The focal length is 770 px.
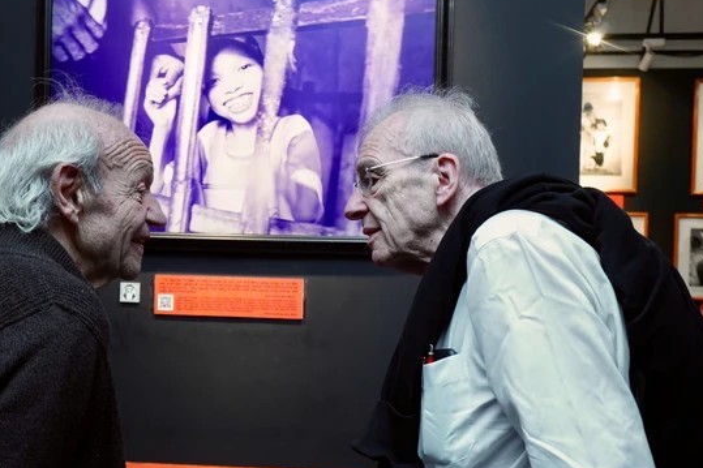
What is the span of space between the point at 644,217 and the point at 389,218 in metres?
5.11

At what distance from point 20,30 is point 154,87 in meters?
0.60

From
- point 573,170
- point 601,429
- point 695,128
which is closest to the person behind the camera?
point 601,429

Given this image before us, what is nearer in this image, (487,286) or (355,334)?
(487,286)

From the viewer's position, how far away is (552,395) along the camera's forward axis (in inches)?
40.6

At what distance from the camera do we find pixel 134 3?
2.74m

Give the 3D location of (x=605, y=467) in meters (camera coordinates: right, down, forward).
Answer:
(0.33, 0.30, 1.01)

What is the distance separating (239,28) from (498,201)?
5.64 ft

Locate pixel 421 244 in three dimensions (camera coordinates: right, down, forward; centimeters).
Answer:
(14, 2, 155)

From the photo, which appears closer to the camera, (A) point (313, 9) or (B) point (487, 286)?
(B) point (487, 286)

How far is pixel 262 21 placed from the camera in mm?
2673

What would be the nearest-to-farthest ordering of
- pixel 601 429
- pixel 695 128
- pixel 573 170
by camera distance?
1. pixel 601 429
2. pixel 573 170
3. pixel 695 128

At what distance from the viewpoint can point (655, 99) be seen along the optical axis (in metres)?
6.14

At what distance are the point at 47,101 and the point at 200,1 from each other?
0.67 m

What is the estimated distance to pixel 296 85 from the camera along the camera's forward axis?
2.65 m

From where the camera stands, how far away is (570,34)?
2.59 m

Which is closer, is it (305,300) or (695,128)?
(305,300)

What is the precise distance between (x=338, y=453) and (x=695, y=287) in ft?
14.6

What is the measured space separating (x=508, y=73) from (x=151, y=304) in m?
1.50

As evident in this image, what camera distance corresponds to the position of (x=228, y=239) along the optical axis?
2691 millimetres

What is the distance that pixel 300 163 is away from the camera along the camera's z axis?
8.69 feet

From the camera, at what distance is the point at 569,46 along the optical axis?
259 cm

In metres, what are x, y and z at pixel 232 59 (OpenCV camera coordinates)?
(-0.42, -0.61, 2.69)
